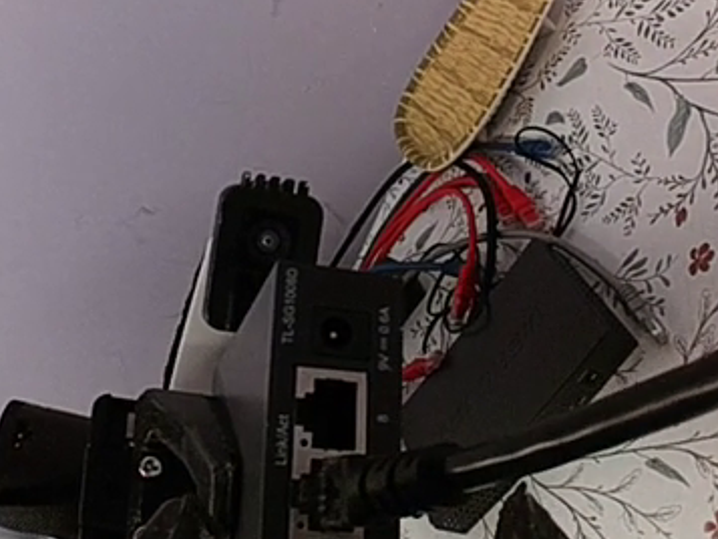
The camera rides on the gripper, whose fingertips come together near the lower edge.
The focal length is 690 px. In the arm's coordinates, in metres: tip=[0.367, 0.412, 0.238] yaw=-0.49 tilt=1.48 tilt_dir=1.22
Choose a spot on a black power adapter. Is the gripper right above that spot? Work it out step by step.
Black power adapter: at (550, 342)
Spot straight below the gripper: (362, 533)
Offset right in the picture ≈ -0.090 m, ignoring height (the point only appears right of the landing spot because of the viewpoint)
Offset up in the picture ≈ 0.194 m
Picture right, in the arm's axes = (cos(yaw), sin(yaw)) = (cos(-0.49), sin(-0.49)) = (0.882, -0.471)
Picture up, in the arm's axes = (-sin(yaw), cos(yaw)) = (0.471, 0.882)
Move = offset right × picture right + offset up × picture up = -0.090 × (0.882, -0.471) + 0.194 × (0.471, 0.882) = (0.012, 0.213) m
Target = tip + move = (0.367, 0.412) + (0.012, 0.213) = (0.379, 0.625) m
Distance to move = √(0.012² + 0.213²) = 0.213 m
Lined up (within 0.02 m)? 0.213 ≥ 0.02, so no
